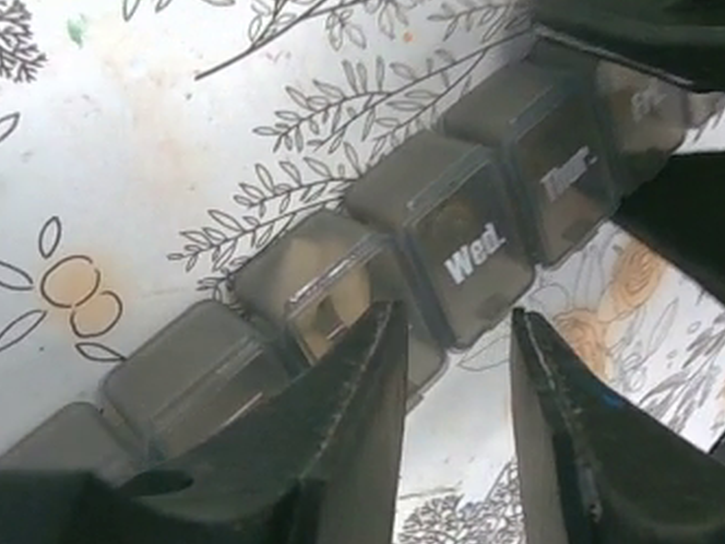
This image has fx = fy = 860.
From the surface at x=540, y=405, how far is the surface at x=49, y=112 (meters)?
Roughly 0.090 meters in a straight line.
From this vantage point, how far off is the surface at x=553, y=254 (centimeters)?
It's roughly 18.6 centimeters from the lens.
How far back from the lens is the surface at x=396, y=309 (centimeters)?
About 14.9 centimeters.
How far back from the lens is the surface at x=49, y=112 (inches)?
Roughly 5.5 inches.
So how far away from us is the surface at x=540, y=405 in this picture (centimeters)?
9.8 centimeters, roughly.
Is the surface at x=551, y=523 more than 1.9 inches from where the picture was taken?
Yes.
